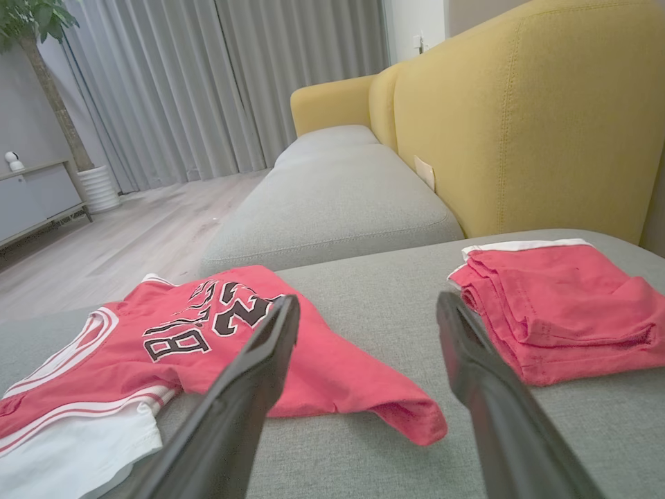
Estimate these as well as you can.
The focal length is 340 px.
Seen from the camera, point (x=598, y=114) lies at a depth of 0.50 meters.
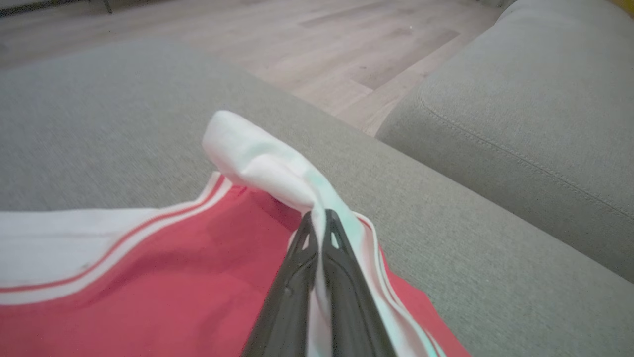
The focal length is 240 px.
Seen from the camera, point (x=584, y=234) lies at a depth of 0.29 meters.
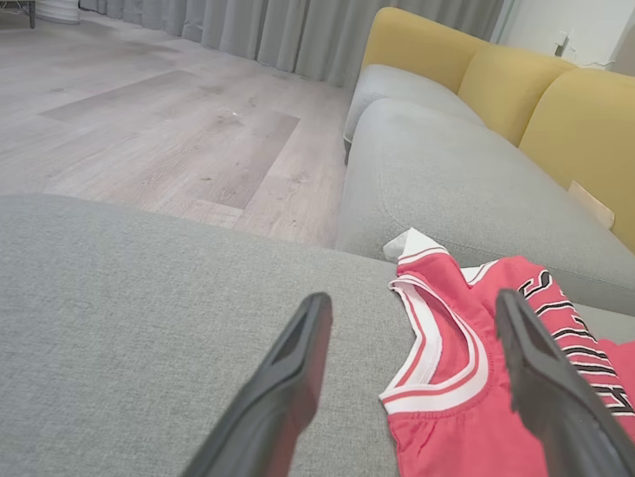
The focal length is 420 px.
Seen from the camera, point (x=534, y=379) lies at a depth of 0.07 meters.
